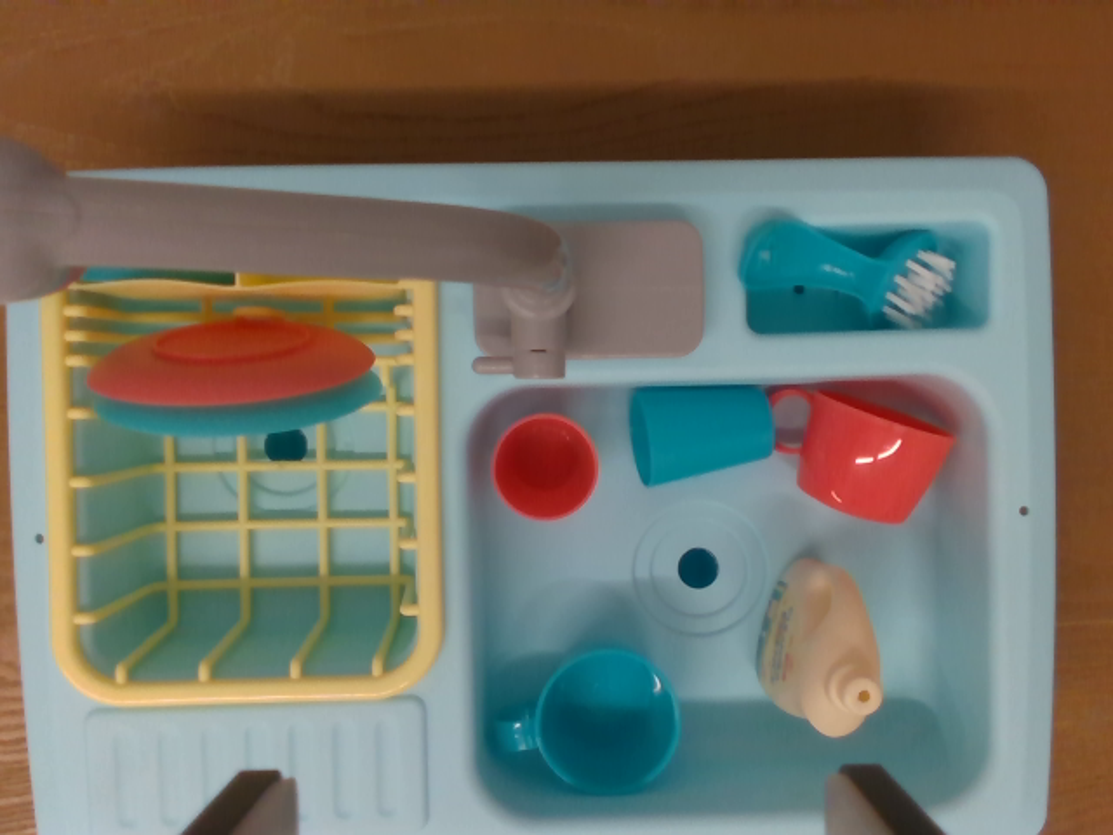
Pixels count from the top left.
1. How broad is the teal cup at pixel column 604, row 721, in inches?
Approximately 2.3in
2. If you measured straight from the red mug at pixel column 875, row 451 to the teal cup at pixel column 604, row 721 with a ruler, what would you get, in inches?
Approximately 6.4in
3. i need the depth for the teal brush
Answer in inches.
Approximately 16.0in
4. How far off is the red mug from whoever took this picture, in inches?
Approximately 16.3in
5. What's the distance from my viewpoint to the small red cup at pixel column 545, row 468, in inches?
Approximately 18.1in
